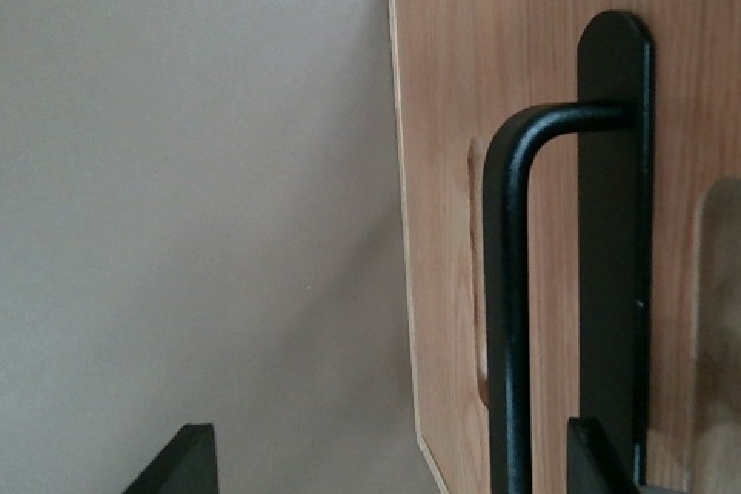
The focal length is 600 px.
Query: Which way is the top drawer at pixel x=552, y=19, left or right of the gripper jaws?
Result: Right, that's it.
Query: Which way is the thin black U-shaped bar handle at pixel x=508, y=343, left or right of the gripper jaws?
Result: Right, that's it.
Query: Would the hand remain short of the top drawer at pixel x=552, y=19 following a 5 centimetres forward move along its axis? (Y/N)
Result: N
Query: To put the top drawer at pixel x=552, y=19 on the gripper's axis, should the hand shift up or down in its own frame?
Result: Move up.
